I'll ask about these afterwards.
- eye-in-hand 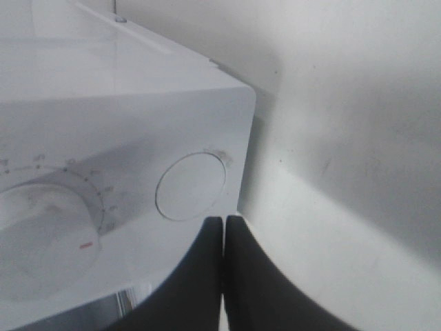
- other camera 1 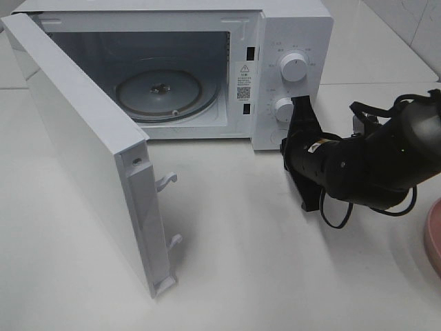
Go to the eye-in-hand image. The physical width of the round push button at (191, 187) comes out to 1.4 in.
